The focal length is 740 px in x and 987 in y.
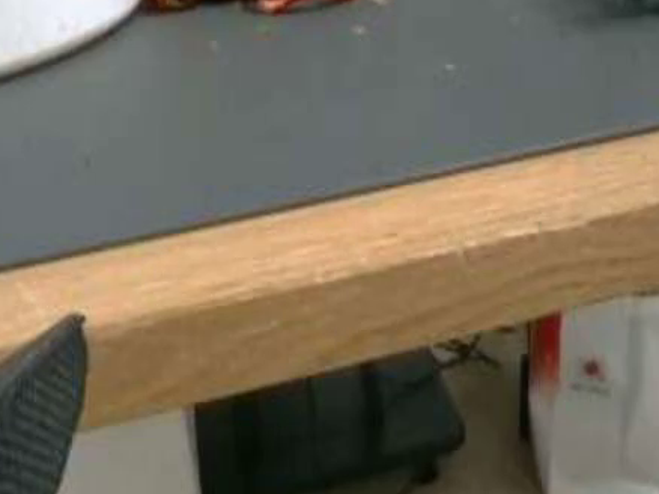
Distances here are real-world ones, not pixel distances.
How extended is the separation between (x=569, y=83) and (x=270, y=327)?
13.3 cm

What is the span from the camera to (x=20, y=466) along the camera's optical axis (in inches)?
3.79

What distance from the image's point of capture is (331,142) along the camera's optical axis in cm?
23.3

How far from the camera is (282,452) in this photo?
1239 mm

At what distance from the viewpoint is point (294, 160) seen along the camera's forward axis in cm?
22.6

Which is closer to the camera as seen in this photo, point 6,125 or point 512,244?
point 512,244

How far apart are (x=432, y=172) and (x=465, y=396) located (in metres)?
1.223

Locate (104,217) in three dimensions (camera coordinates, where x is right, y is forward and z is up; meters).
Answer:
(-0.064, 0.207, 0.006)

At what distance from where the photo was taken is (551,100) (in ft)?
0.792

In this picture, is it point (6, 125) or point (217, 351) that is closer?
point (217, 351)

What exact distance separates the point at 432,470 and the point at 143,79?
3.475 ft

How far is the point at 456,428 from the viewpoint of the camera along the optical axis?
49.25 inches

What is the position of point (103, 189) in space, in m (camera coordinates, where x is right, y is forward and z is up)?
(-0.069, 0.222, 0.013)

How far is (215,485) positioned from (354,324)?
1.066 metres

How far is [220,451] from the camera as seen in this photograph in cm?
124.4

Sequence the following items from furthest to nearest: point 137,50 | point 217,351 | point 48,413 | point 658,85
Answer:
point 137,50 > point 658,85 > point 217,351 > point 48,413

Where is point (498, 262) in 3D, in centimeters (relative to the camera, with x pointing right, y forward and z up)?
(4.3, 18.7, -0.3)

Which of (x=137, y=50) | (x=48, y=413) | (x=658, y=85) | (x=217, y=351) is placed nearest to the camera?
(x=48, y=413)

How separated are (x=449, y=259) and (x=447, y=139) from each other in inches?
2.02

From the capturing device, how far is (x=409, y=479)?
1250mm

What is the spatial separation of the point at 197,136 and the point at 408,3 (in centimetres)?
13.9

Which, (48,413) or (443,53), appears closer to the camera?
(48,413)

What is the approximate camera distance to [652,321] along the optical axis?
1049 millimetres
